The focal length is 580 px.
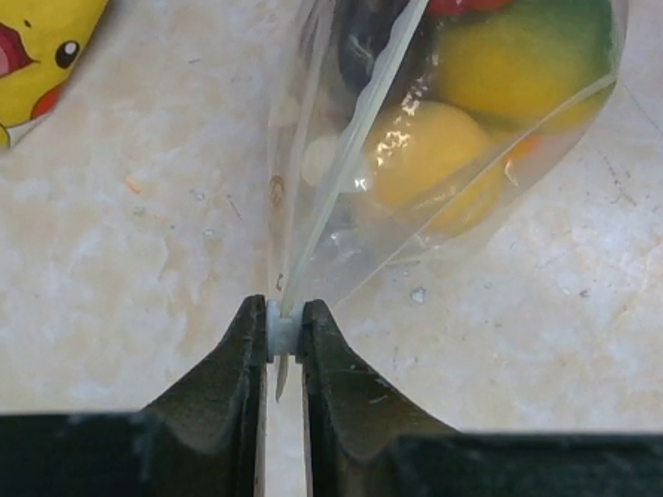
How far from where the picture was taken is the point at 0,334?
34.5cm

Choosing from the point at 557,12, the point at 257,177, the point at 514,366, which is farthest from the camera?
the point at 257,177

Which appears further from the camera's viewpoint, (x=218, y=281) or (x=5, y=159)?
(x=5, y=159)

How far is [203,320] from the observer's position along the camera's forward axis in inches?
13.36

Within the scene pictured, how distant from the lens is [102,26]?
0.380 m

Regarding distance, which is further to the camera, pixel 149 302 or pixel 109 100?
pixel 109 100

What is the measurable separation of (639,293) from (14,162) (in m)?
0.386

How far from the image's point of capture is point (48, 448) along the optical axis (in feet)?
0.106

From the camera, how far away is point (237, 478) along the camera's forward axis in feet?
0.244

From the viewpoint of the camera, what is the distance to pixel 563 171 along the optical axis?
1.128ft

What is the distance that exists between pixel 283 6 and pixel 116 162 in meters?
0.148

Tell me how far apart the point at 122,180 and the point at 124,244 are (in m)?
0.042

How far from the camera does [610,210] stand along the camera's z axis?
0.338m

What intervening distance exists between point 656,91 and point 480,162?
0.683 feet

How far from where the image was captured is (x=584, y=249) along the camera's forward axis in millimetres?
335

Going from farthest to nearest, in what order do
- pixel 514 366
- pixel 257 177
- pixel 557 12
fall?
1. pixel 257 177
2. pixel 514 366
3. pixel 557 12

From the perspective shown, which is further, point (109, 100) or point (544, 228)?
point (109, 100)

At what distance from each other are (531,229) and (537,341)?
62mm

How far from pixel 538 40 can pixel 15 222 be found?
320 millimetres

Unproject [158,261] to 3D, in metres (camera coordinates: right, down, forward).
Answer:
(-0.106, 0.008, 0.348)

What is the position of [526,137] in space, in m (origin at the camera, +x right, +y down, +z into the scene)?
(0.068, -0.039, 0.208)

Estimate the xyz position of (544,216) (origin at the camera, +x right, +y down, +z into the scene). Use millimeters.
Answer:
(120, -18, 340)

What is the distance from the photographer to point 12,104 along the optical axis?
0.339 metres
